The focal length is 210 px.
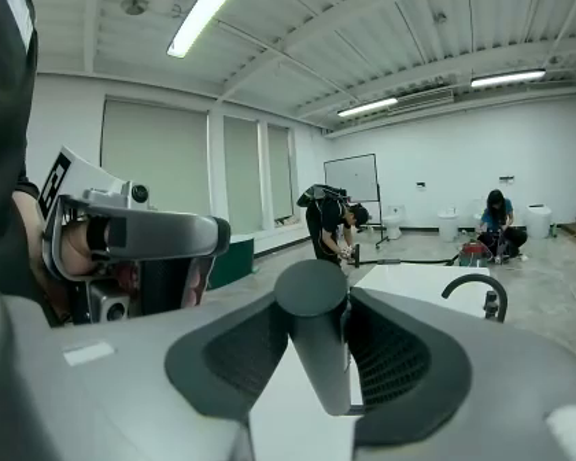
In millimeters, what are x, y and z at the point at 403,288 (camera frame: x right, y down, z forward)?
(668, 370, 1120)

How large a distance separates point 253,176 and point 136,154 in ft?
6.757

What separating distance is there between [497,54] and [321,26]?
102.22 inches

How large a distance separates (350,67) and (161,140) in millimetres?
3134

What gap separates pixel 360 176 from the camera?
12.796 feet

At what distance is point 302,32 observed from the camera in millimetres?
1600

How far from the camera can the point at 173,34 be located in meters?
1.579

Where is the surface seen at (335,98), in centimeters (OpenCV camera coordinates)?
(84.6, -250.5, 335.8)

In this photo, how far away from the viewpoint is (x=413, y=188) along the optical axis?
4.109 meters

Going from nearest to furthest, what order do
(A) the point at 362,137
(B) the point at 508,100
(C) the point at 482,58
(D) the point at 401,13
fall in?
1. (D) the point at 401,13
2. (C) the point at 482,58
3. (B) the point at 508,100
4. (A) the point at 362,137

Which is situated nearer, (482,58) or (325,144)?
(482,58)

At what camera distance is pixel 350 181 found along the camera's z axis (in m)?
4.086

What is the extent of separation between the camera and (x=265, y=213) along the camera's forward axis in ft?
13.910

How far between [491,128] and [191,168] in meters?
5.744

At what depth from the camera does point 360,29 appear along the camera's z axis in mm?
1579

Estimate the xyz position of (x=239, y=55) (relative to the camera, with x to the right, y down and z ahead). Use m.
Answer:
(-0.732, -2.212, 2.126)

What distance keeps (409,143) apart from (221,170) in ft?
13.234

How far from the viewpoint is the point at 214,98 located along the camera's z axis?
10.204ft

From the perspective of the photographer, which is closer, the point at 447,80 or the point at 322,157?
the point at 447,80

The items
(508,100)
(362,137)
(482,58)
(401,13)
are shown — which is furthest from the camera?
(362,137)

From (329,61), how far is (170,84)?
2.328 meters

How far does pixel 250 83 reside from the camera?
113.75 inches

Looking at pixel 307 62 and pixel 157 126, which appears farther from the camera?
pixel 157 126
